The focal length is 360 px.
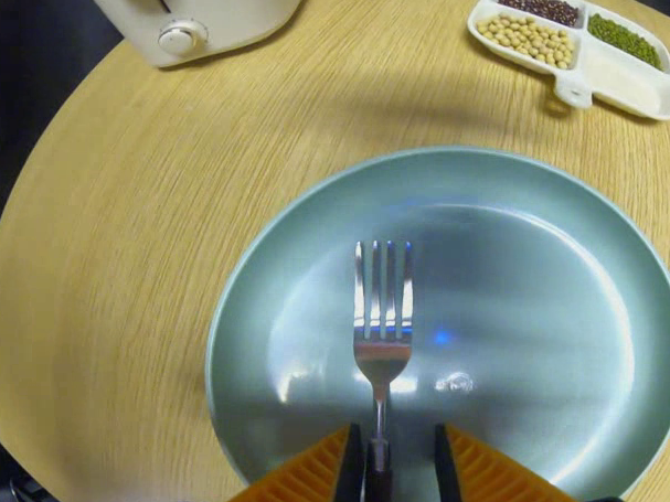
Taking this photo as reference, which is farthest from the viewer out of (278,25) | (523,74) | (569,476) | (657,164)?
(278,25)

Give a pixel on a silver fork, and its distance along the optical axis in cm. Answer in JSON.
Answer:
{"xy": [382, 311], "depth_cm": 15.0}

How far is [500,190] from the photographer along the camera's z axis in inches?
5.86

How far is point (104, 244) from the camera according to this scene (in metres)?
0.220

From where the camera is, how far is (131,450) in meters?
0.178

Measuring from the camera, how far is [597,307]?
13.3 cm

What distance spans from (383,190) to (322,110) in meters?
0.095

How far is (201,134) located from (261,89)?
0.053 meters

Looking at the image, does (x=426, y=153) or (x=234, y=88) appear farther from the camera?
(x=234, y=88)

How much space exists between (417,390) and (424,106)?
0.179 m

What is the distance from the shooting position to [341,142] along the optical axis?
19.9 cm

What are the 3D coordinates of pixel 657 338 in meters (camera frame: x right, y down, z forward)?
(0.145, 0.043, 0.112)

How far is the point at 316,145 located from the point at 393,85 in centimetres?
6.8

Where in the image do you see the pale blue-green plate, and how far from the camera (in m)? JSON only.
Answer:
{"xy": [565, 233], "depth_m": 0.143}

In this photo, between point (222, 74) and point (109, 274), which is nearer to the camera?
point (109, 274)

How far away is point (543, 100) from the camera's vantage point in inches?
7.16

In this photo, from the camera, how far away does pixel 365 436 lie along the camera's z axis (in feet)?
0.452

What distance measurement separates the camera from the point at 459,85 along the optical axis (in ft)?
0.647

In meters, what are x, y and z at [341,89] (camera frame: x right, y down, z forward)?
(0.000, -0.119, 0.213)
